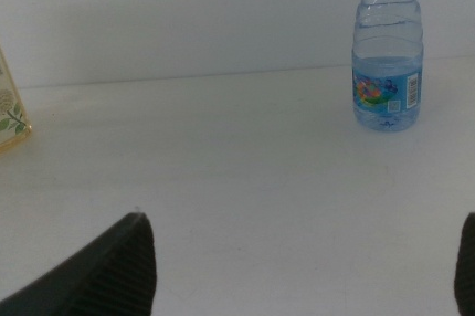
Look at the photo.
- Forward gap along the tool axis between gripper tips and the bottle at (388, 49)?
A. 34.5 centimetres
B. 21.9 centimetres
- A.
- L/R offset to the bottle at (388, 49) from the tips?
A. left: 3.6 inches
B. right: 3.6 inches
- B.
